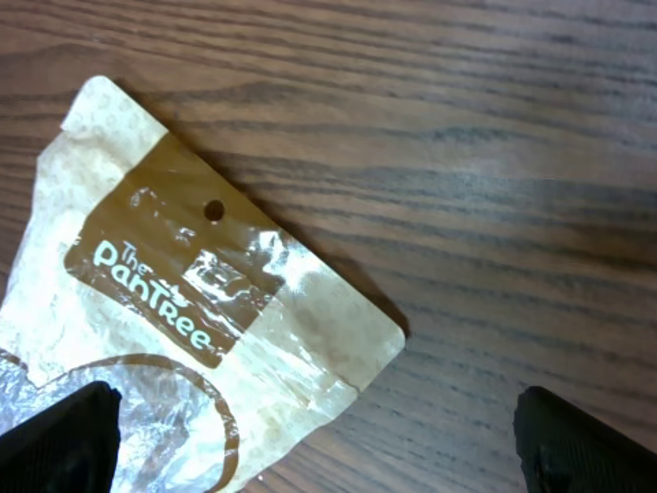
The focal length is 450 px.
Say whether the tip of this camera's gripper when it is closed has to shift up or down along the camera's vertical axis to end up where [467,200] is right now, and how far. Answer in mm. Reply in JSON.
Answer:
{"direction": "up", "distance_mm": 48}

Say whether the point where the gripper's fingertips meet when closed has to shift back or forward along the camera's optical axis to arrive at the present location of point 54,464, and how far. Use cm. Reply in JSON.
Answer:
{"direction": "back", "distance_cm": 2.2}

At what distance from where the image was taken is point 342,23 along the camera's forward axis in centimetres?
13.7

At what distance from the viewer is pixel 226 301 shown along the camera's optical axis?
15.3cm

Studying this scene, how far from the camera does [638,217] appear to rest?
0.376 ft

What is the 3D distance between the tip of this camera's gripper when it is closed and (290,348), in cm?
5.8

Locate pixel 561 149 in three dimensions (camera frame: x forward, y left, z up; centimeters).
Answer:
(11.9, -6.3, 2.6)

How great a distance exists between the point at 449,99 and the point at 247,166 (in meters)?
0.07

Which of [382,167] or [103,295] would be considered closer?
[382,167]

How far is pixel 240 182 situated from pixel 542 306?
110mm

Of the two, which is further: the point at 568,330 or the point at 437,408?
the point at 437,408

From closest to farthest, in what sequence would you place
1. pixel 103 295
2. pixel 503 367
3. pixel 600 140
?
pixel 600 140, pixel 503 367, pixel 103 295

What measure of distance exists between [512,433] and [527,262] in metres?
0.06

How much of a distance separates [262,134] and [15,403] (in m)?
0.15

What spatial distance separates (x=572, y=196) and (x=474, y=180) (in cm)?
2.6

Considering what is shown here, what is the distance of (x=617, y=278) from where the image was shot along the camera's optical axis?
119 mm

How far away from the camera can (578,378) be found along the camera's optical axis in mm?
129

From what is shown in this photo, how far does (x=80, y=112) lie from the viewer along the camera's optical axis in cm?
17.1

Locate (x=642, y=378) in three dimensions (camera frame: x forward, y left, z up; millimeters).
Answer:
(122, -87, -36)

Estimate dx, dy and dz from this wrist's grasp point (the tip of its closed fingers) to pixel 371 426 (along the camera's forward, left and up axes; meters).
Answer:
(0.067, -0.016, -0.031)

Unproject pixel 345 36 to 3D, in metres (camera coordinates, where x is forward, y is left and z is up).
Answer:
(0.138, -0.005, 0.066)

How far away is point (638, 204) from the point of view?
0.11 meters

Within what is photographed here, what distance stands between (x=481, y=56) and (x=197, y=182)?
0.328 feet

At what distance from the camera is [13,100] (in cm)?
21.2

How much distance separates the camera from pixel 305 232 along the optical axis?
6.23 inches

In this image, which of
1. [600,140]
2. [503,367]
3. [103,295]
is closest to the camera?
[600,140]

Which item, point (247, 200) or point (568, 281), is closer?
point (568, 281)
